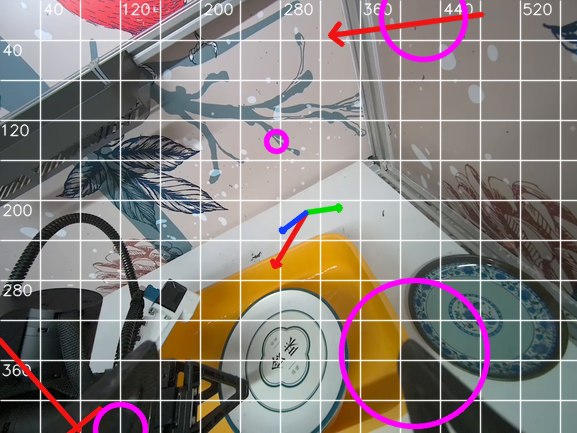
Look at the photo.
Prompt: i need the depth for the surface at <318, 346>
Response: 32 cm

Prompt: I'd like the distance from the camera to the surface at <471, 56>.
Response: 30 cm

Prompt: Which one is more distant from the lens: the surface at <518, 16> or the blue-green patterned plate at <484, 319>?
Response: the blue-green patterned plate at <484, 319>

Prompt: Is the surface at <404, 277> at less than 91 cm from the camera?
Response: yes

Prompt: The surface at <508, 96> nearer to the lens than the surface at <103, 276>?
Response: yes

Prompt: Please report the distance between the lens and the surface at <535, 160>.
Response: 29 cm

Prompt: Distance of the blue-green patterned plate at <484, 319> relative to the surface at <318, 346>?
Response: 21 cm

